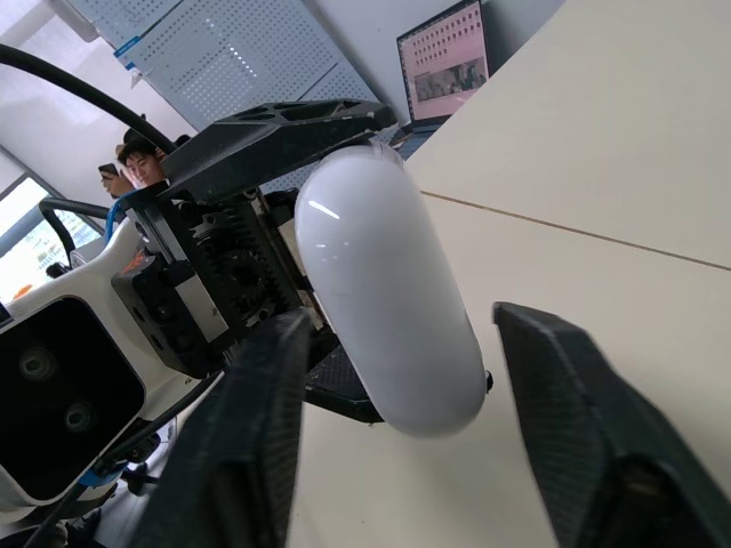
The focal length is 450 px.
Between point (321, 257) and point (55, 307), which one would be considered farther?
point (55, 307)

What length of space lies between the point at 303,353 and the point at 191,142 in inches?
3.08

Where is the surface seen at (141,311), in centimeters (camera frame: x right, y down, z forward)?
(-6.5, 1.0, 13.0)

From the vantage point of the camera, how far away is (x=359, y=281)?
7.6 centimetres

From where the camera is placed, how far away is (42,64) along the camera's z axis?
12.9 centimetres

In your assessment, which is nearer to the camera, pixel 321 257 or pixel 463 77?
pixel 321 257

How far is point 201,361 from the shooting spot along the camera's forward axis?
5.26 inches

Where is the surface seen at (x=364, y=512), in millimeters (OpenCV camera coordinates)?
(0, 136, 258)

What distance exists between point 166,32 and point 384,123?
126.6 cm

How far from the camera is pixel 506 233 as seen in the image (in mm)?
363

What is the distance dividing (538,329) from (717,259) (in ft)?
0.715

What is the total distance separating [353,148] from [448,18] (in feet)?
3.070

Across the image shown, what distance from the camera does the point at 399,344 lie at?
7.8 centimetres

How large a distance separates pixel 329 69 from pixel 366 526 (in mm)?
1215

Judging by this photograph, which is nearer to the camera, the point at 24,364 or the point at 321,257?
the point at 321,257

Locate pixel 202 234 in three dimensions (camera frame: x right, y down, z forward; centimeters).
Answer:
(-4.9, -1.3, 13.4)

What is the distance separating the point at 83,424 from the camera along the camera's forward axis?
122 mm

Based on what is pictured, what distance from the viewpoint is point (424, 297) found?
0.077m

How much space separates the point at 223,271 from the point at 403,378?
7.5 cm

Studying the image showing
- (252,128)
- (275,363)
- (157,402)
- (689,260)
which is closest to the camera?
(275,363)

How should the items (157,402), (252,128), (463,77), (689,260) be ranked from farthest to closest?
(463,77), (689,260), (157,402), (252,128)

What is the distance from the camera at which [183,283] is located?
5.10 inches

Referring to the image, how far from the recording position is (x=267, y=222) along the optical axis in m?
0.133
